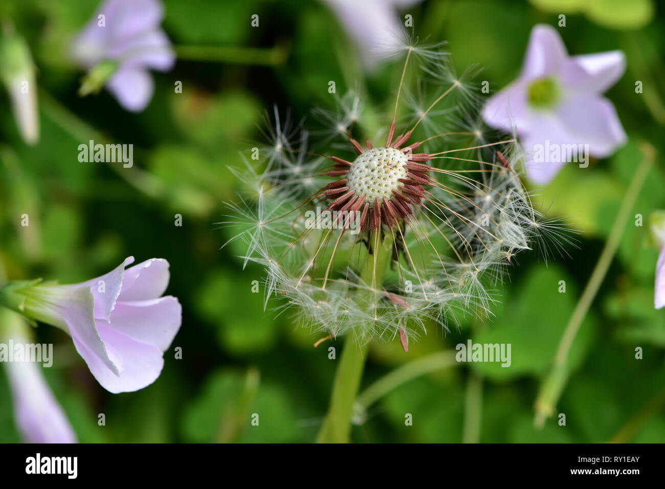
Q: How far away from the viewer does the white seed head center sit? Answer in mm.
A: 111 millimetres
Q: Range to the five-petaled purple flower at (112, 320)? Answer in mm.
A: 120 millimetres
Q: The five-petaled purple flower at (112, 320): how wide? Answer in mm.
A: 20 millimetres
